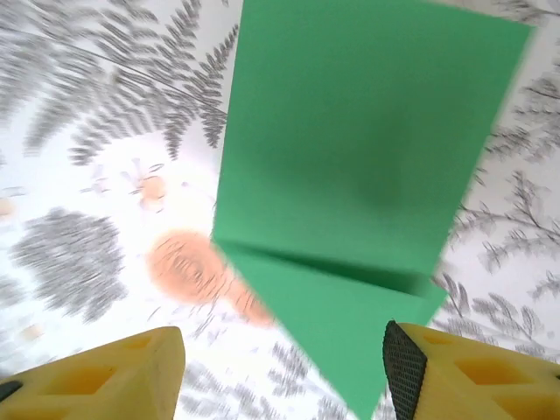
I need to move sideways to line up with the green paper at <364, 102>, and the move is 1.3 in right.
For the fingertips to be even with the green paper at <364, 102>, the arm must advance 2.9 in.
